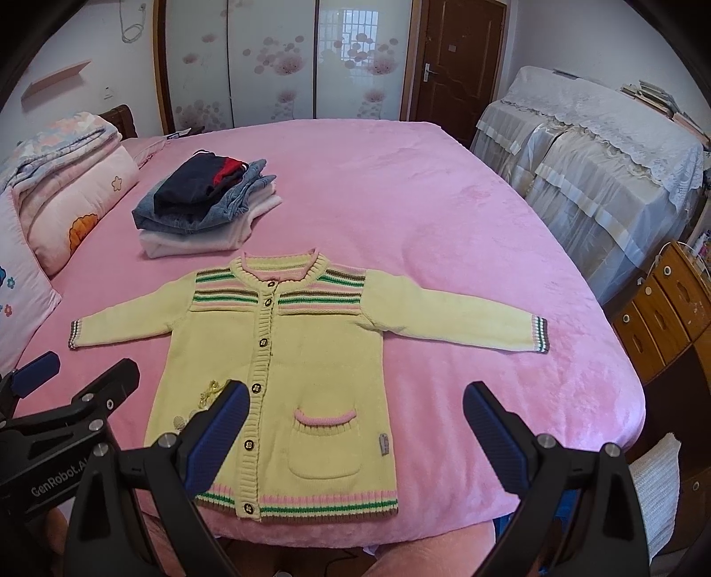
| the spot at pixel [256, 389] depth (from camera) | 316 millimetres |
| distance camera to the spot at pixel [583, 218] | 865 millimetres |
| distance from camera to the spot at pixel [557, 335] | 391 millimetres |
| farther from lens, the spot at pixel [376, 436] or the spot at pixel [507, 337] | The spot at pixel [507, 337] |
